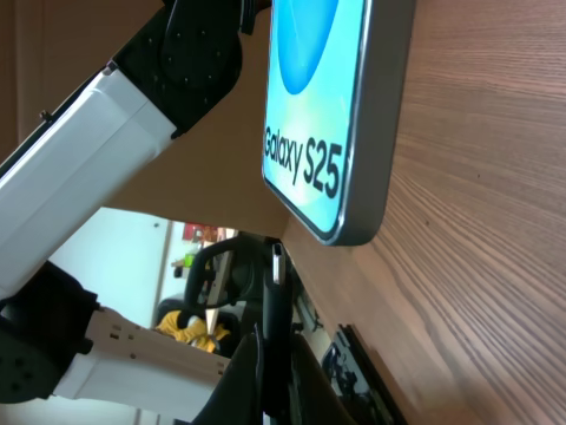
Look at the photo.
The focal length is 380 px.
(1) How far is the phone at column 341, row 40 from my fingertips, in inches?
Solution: About 2.8 inches.
